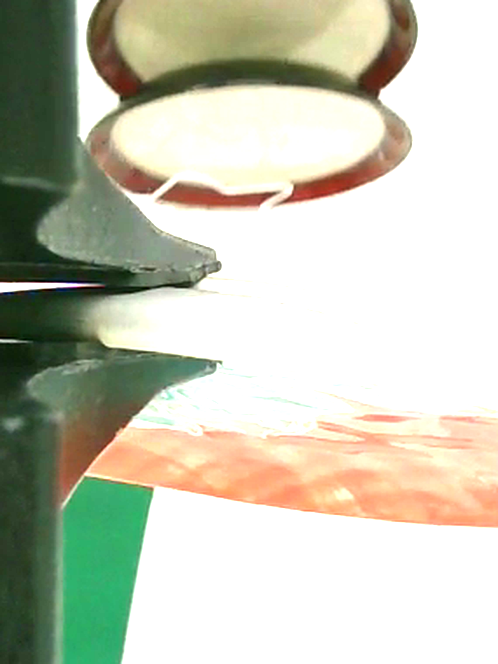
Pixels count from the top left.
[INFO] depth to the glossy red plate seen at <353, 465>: 23.6 cm
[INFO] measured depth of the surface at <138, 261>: 10.0 cm
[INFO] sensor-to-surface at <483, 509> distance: 22.3 cm
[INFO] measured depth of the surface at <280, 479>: 26.0 cm
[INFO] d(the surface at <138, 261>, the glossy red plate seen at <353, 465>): 15.6 cm
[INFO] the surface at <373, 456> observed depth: 22.5 cm
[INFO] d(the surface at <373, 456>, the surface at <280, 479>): 4.8 cm
